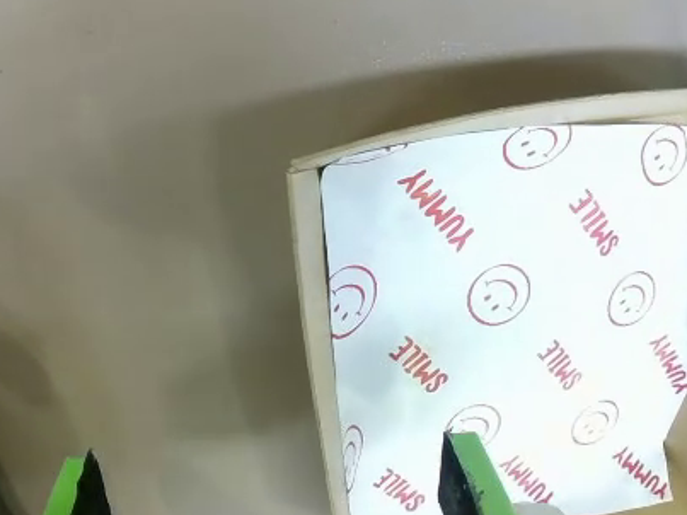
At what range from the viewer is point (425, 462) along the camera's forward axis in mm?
177

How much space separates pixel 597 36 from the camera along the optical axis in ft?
0.457

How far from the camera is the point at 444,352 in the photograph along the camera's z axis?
0.164m

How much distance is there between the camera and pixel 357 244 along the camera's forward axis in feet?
0.483

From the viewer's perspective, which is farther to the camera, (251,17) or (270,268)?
(270,268)

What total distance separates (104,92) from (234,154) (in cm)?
3.2

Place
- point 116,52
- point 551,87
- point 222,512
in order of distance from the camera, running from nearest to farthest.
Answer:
point 116,52, point 551,87, point 222,512

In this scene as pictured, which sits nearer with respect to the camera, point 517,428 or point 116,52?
point 116,52

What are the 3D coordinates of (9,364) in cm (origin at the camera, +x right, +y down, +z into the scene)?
(-8.7, 2.8, 14.4)

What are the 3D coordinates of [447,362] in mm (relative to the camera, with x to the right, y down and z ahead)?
(29, 28, 165)

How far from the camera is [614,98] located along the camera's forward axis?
0.418 feet

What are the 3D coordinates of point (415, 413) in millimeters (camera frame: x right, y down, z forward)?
(21, 44, 169)

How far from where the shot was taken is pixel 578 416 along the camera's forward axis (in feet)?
0.598

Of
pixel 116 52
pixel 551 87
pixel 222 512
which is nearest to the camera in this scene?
pixel 116 52

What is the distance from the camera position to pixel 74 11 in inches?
4.60

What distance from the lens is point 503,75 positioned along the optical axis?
0.139m

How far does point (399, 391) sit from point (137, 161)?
0.091 meters

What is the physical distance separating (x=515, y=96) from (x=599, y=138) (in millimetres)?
27

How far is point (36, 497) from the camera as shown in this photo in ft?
0.529

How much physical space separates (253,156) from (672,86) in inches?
4.46

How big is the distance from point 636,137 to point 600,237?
0.095ft

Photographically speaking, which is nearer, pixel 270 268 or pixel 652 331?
pixel 270 268

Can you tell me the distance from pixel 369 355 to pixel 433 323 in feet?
0.062
